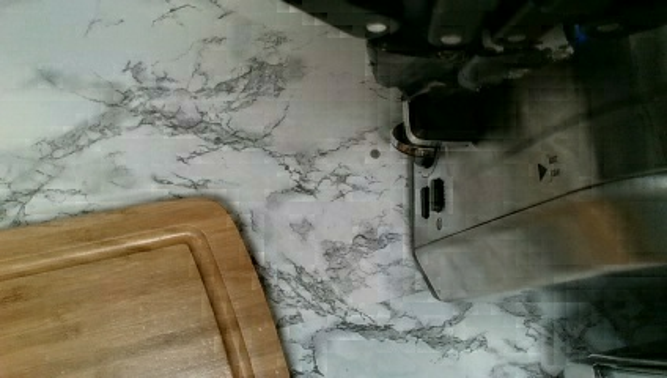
Depth-wise, of the black side lever near x=423, y=156 and the point at x=309, y=145, the nearer is the black side lever near x=423, y=156.
Of the point at x=7, y=21 and the point at x=131, y=292, the one sitting further away is the point at x=7, y=21.
The direct distance between the point at x=131, y=292 and the black side lever near x=423, y=156 works out to 0.157 meters.
The point at x=25, y=151 sits 0.261 meters from the camera.
The z-distance from the camera to the point at x=68, y=263 is 0.235 meters.
Along the camera's viewing axis, the point at x=428, y=158 is 0.240 meters out.
